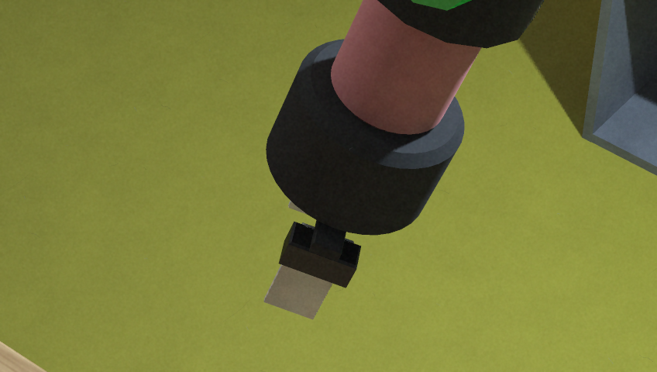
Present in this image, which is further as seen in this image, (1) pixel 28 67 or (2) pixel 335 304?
(1) pixel 28 67

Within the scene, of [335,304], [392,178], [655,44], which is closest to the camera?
[392,178]

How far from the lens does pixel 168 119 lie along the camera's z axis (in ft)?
6.192

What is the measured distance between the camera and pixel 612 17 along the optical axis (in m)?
1.726

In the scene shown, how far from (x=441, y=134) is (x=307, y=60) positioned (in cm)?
6.2

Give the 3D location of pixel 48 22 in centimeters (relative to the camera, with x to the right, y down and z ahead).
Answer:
(-36.5, -21.4, 202.5)

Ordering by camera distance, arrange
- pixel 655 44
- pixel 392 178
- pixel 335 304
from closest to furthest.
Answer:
pixel 392 178 → pixel 335 304 → pixel 655 44

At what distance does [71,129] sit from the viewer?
6.158 ft

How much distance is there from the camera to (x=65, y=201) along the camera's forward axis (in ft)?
5.870

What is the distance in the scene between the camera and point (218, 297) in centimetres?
168.1

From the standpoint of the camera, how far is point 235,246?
1.735 metres

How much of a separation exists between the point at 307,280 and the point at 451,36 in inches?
5.96

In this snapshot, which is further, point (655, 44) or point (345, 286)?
point (655, 44)

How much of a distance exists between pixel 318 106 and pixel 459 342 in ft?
3.446

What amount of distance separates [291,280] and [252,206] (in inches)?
43.98

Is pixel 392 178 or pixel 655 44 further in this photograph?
pixel 655 44

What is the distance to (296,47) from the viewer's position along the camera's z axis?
1.983 m

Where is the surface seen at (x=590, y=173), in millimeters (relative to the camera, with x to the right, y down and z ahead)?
(306, -14, 1814)

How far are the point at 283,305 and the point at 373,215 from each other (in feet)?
0.242

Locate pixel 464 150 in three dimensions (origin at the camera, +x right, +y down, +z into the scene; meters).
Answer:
(0.161, -0.042, 1.844)

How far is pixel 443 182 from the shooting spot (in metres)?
1.806

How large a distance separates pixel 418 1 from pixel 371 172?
91 mm

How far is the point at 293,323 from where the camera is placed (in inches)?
65.13
